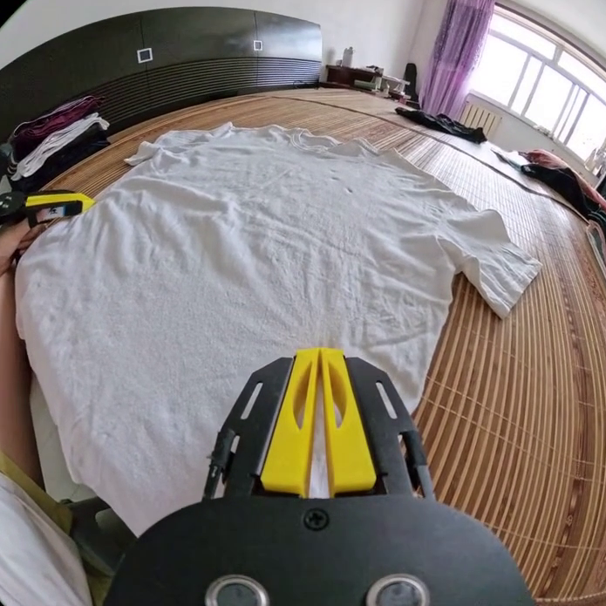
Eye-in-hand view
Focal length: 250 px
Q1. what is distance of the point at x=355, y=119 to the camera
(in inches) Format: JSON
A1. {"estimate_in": 25.9}

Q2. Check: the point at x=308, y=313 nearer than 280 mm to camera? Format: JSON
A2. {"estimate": true}

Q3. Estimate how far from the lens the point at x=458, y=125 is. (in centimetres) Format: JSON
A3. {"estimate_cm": 93.7}

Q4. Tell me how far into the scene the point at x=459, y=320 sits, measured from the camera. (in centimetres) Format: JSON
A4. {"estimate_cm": 21.3}

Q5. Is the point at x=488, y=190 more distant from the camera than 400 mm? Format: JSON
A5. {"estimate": true}

